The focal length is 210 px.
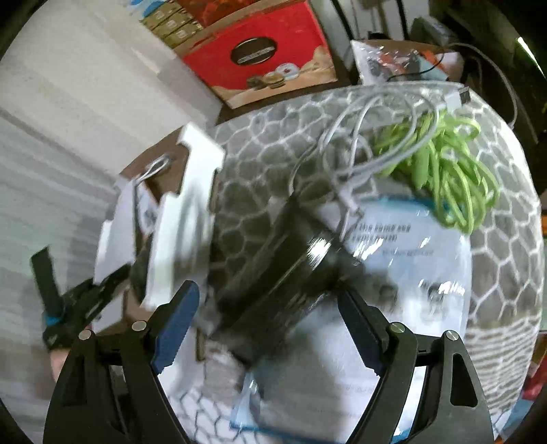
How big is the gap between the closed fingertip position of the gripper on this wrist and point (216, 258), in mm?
85

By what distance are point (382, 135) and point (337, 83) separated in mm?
408

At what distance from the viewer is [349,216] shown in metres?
0.150

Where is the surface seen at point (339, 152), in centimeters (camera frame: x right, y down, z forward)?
(6.2, -6.6, 17.0)

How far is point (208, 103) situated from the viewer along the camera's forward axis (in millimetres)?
584

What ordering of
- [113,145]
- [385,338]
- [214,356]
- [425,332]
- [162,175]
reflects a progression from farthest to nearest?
[113,145], [162,175], [214,356], [425,332], [385,338]

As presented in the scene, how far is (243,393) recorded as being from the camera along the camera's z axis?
123mm

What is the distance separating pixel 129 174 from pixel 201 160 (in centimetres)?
16.5

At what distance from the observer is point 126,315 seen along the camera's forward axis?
0.793 ft

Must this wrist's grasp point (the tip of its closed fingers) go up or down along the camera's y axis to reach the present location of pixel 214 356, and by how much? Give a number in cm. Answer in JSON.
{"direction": "down", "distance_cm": 8.4}

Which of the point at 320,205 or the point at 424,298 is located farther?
the point at 320,205

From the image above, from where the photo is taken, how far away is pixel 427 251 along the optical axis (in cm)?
11.5

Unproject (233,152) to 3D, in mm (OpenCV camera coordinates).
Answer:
(-40, -86, 230)

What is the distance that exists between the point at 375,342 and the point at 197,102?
0.704 m

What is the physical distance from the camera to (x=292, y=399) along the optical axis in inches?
4.40

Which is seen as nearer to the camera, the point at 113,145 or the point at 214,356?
the point at 214,356

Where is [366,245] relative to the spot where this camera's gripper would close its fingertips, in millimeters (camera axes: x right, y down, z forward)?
(69, -23, 9)

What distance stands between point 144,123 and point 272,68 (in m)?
0.343

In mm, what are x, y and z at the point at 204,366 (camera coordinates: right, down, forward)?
(-62, 136, 164)

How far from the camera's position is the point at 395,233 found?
0.426 ft

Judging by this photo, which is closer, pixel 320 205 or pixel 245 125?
pixel 320 205

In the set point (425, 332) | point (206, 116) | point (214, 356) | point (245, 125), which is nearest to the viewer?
point (425, 332)

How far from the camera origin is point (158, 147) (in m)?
0.214

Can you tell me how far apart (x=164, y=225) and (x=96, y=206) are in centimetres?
44.0

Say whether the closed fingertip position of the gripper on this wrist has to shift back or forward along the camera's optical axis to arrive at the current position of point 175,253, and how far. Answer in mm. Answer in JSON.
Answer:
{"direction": "forward", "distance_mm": 26}

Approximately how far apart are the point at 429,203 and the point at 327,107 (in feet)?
0.462

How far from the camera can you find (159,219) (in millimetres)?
148
